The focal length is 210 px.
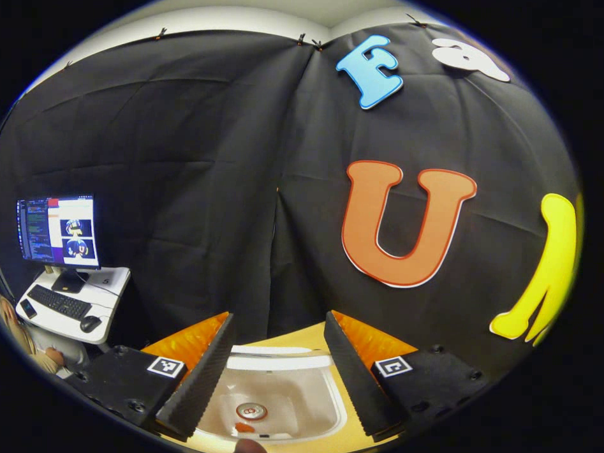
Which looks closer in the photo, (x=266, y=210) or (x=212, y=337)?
(x=212, y=337)

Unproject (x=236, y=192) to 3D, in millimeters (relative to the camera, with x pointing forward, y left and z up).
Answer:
(664, 224, 135)

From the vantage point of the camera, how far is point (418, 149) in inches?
13.68

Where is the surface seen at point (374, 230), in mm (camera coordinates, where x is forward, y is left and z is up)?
(437, -162, -8)

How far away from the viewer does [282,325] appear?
0.771 m

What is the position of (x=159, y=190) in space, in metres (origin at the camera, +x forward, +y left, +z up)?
(0.595, 0.509, 0.154)

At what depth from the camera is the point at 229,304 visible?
794mm

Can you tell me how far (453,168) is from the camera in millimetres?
288

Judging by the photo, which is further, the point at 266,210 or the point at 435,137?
the point at 266,210

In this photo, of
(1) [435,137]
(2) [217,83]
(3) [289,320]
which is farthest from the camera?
(3) [289,320]

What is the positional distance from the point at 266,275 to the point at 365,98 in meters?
0.767

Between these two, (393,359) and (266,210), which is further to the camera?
(266,210)

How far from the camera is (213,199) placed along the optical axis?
2.156 feet

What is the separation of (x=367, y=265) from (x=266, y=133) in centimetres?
55.8

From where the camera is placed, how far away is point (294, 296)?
0.710m

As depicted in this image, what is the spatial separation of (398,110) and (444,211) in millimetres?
290

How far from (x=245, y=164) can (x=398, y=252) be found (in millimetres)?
552

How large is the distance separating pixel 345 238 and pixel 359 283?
130mm

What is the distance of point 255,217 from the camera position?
0.705 meters

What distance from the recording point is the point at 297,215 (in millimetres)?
625

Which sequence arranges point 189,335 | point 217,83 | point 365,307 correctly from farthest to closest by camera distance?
point 217,83, point 365,307, point 189,335

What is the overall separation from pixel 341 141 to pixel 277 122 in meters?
0.252

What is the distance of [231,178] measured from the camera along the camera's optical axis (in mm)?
647
